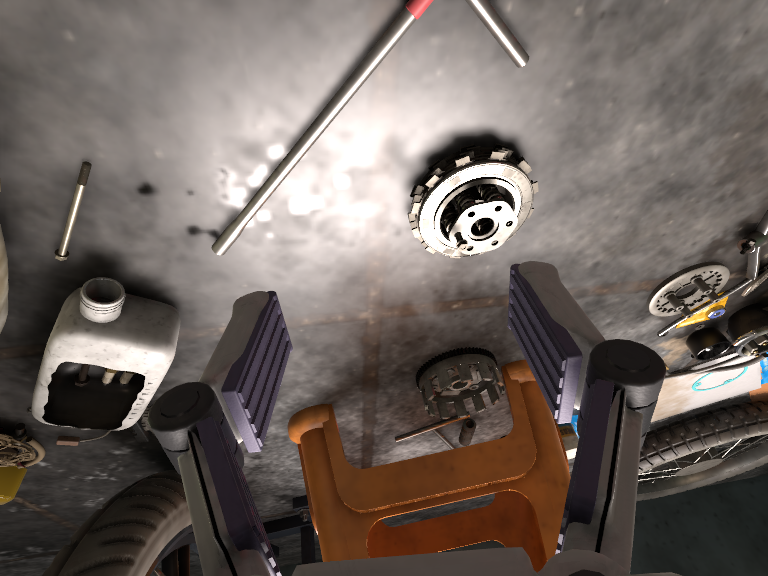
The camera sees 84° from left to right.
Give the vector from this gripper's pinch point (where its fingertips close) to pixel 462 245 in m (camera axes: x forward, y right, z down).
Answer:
(0.228, 0.063, -0.047)

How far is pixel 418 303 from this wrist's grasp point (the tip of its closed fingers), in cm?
38.2

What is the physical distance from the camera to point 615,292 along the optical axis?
0.572 m

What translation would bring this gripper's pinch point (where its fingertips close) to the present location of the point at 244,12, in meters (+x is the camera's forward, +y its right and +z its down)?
(0.130, -0.091, -0.183)

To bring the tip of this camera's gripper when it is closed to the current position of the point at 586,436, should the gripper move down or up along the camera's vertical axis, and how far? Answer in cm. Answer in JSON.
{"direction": "down", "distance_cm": 1.7}

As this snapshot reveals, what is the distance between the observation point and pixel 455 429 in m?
0.835

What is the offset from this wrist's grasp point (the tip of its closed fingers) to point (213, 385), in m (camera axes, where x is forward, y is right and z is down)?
(-0.031, -0.046, 0.014)

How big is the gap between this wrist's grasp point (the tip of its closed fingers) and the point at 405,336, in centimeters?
43.3

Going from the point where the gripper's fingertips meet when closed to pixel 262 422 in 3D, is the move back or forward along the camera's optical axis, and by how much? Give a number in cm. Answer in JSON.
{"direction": "back", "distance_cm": 2.0}

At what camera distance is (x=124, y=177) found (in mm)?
333

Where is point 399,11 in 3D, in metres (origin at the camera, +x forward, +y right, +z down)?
(0.280, 0.010, -0.183)

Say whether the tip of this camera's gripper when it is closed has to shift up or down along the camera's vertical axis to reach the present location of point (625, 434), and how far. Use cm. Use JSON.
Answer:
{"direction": "down", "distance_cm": 1.9}

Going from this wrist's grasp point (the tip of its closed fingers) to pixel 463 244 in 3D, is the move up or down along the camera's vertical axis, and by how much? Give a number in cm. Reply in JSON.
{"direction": "up", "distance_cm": 4.8}

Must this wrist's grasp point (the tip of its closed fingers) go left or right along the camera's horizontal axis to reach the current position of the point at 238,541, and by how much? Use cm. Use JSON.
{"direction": "left", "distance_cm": 2.9}

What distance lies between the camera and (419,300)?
51.2 centimetres

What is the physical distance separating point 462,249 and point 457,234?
1.5cm

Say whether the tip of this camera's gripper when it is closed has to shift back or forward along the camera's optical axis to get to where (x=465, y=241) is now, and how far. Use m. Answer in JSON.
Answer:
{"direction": "forward", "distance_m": 0.229}

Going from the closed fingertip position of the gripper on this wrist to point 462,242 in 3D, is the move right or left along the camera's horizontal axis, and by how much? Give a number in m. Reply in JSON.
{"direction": "right", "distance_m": 0.063}
